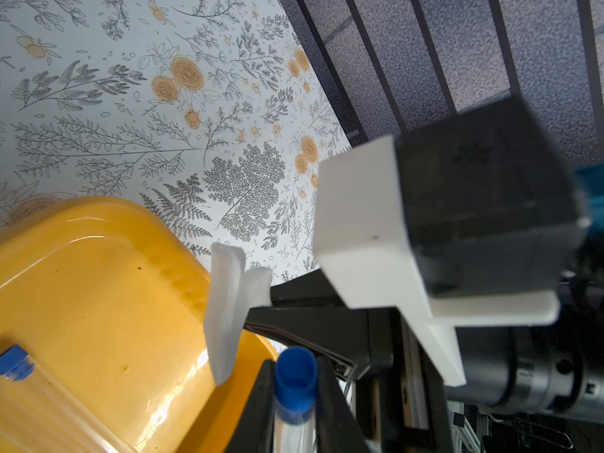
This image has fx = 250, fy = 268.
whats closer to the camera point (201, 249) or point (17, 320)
point (17, 320)
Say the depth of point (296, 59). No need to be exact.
19 inches
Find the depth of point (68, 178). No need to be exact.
8 inches
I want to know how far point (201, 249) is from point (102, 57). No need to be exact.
8 inches
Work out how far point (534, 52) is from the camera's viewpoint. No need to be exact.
16 inches
